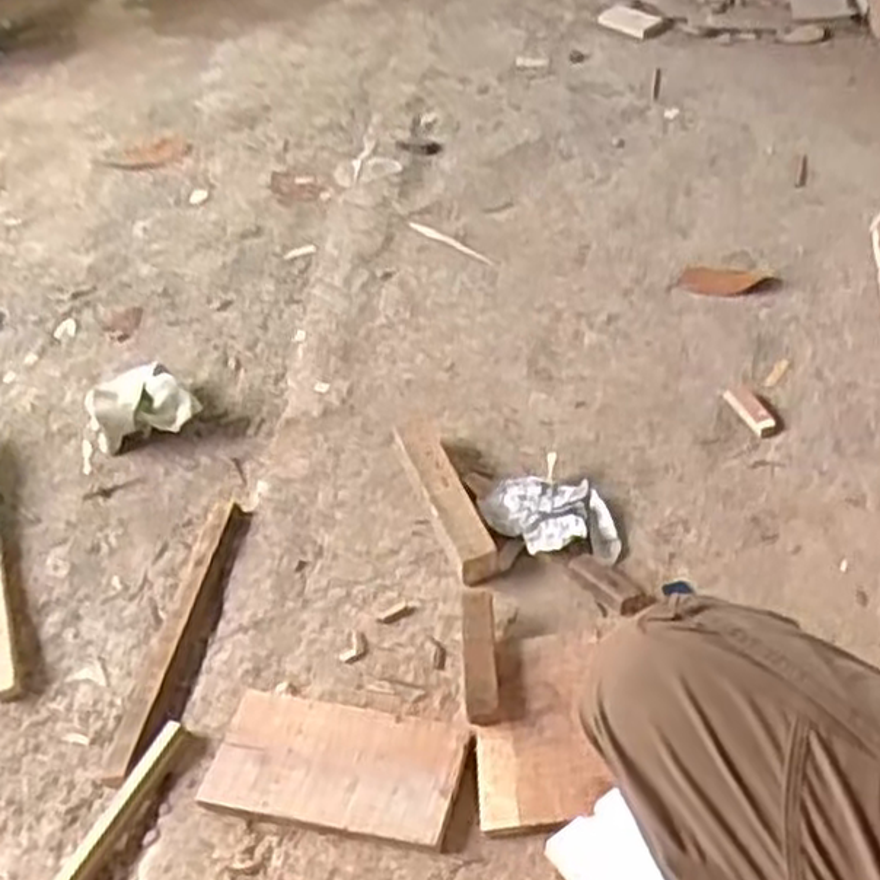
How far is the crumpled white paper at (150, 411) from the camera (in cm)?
133.6
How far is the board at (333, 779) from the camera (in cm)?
97.1
